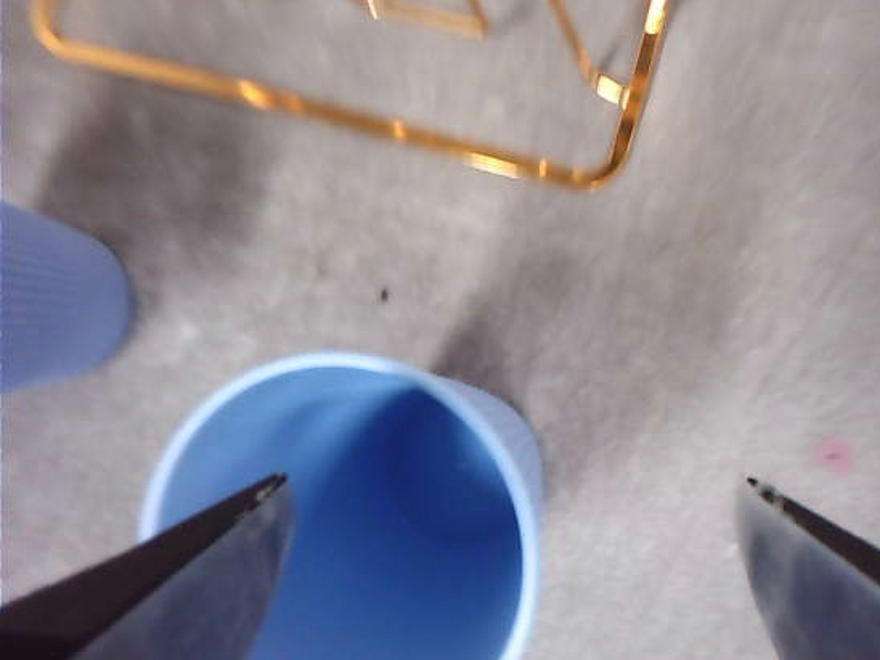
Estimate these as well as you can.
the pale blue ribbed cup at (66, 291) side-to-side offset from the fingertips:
148 mm to the left
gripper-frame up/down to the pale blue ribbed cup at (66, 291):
6 mm up
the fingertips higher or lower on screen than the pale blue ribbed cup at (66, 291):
lower
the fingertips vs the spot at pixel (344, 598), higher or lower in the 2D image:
higher
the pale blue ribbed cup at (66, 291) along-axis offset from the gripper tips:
121 mm
